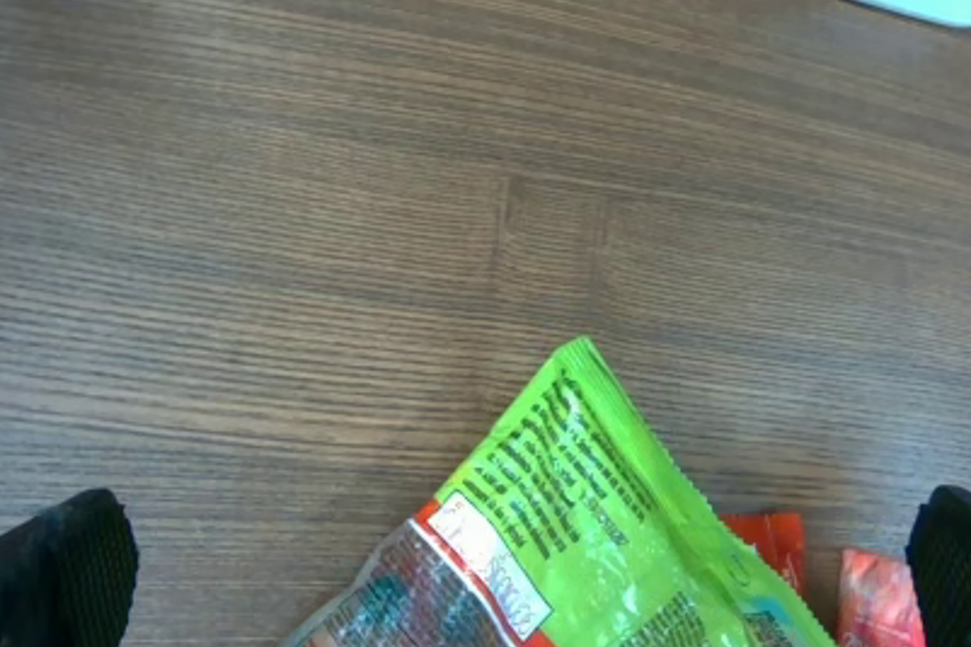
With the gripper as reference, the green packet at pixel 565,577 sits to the right.
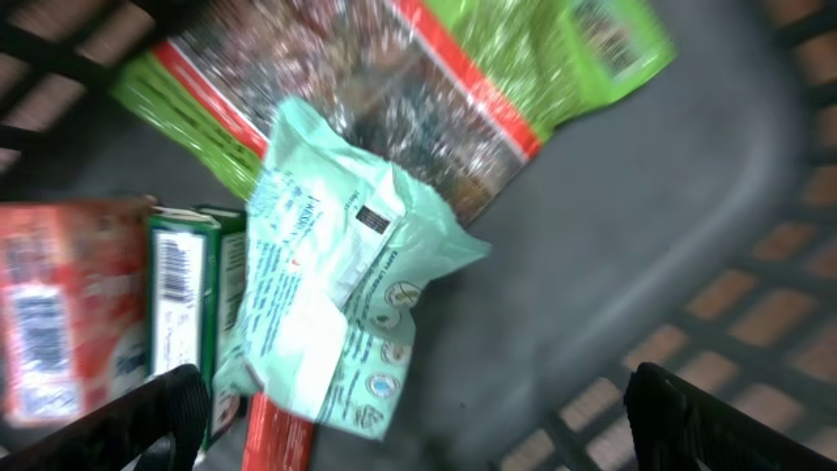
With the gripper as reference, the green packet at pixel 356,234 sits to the left.
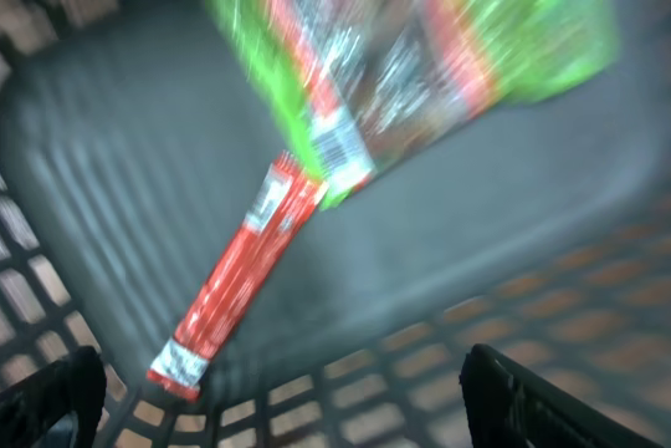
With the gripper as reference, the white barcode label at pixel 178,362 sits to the left.
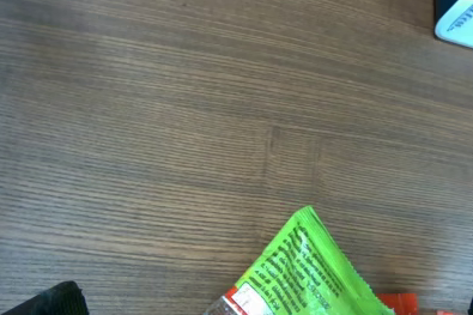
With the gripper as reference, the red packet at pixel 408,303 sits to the right.
